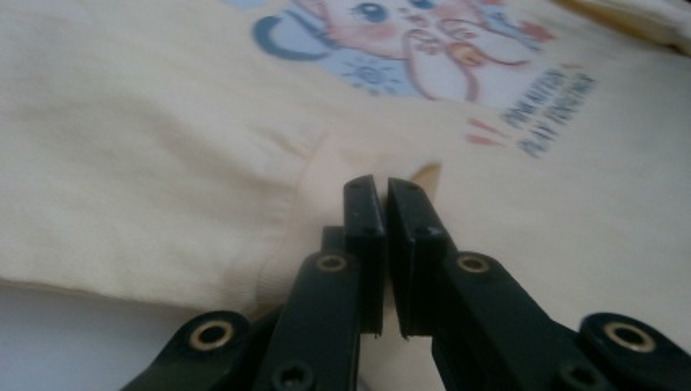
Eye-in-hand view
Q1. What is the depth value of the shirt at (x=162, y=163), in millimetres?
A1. 139 millimetres.

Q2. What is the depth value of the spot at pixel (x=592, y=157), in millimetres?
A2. 186 millimetres.

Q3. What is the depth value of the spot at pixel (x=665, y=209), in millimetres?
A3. 173 millimetres.

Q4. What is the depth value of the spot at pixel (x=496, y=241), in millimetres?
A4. 144 millimetres.

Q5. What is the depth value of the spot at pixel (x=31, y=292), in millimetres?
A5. 105 millimetres.

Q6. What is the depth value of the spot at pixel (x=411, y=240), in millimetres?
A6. 77 millimetres.

